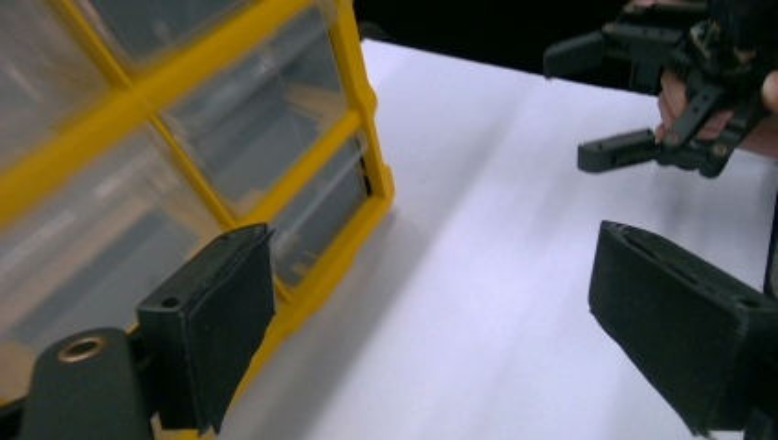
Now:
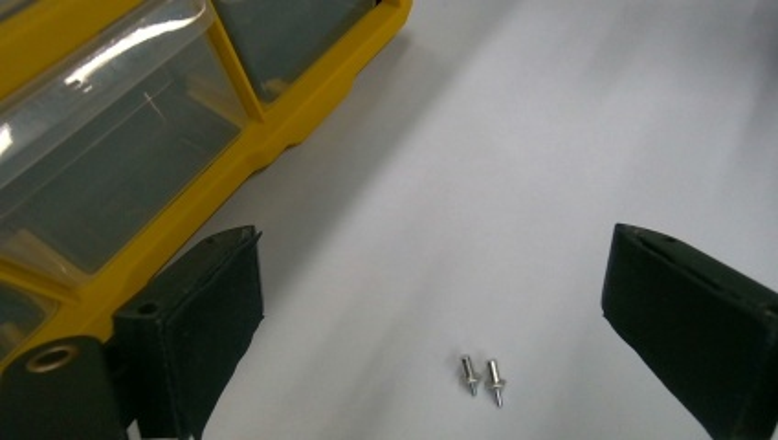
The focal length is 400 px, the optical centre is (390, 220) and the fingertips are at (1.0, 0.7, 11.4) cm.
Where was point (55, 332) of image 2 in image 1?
out of view
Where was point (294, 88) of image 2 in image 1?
[312, 271]
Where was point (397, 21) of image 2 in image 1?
[385, 207]
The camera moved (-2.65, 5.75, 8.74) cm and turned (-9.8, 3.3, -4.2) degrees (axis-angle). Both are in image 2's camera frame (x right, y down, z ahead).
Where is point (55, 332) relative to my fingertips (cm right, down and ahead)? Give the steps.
Match in image 1: out of view, so can't triangulate
Depth by eye ≈ 16.5 cm
Right of the camera ≈ -14.0 cm
Down from the camera ≈ 4.7 cm
From the fingertips = (right, down, depth) - fingertips = (-14.0, 4.7, 16.5) - (1.0, 0.7, 11.4) = (-15.0, 4.0, 5.1) cm
Between the fingers? no
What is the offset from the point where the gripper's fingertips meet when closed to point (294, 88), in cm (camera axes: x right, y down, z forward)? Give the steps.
Match in image 1: (312, 271)
Lens distortion: small
With the camera's turn undone = (312, 271) rotated by (9.8, -3.3, 4.2) degrees = (287, 196)
Disparity in y = 196 - 88 = 108 px
Pixels from centre = 196 - 220 = -24 px
Depth = (focal length · move down - pixels from centre · move ahead) / disparity = (400 · 5.75 - (-24) · 8.74) / 108 = (2300 - (-209.76)) / 108 = 2509.76 / 108 = 23.2 cm
Right of the camera = (x - centre x) · depth / focal length = (294 - 390) · 23.2 / 400 = -5.6 cm
Down from the camera = (y - centre y) · depth / focal length = (88 - 220) · 23.2 / 400 = -7.7 cm
From the fingertips = (right, down, depth) - fingertips = (-5.6, -7.7, 23.2) - (1.0, 0.7, 11.4) = (-6.6, -8.4, 11.8) cm
Between the fingers? no
